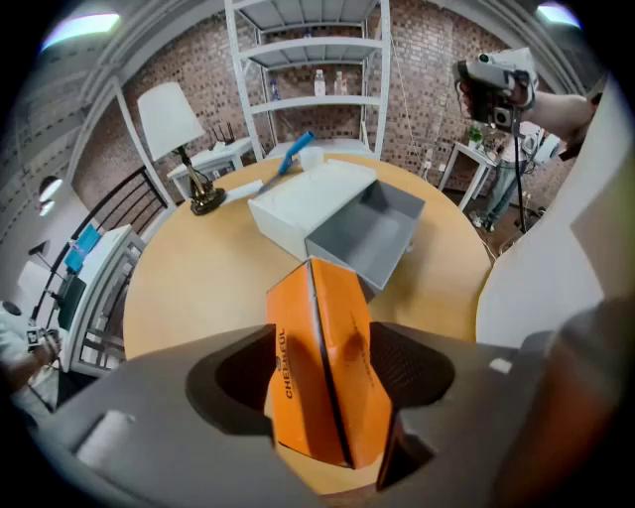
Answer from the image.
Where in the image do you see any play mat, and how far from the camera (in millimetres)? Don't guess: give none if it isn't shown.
none

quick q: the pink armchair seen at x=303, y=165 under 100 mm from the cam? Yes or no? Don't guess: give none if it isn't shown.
none

Depth reading at point x=433, y=174?
approximately 1514 mm

What distance separates the worktop seen at x=199, y=278 from the camera? Don't guess: give none if it isn't shown.
approximately 244 mm

How far from the camera would you say the container seen at x=286, y=229 is? Don't guess: give none if it isn't shown.
approximately 227 mm

